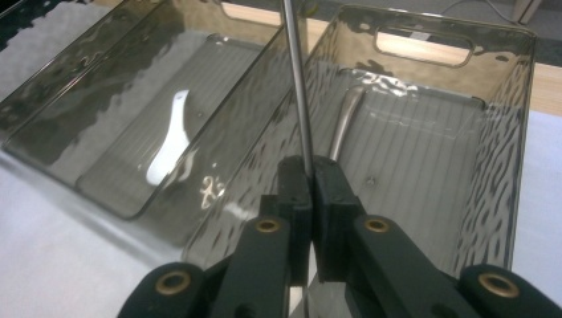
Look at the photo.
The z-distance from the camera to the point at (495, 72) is 25.1 cm.
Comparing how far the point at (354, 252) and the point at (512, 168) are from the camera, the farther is the point at (512, 168).
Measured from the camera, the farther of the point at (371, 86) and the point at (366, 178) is the point at (371, 86).
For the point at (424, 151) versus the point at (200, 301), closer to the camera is the point at (200, 301).
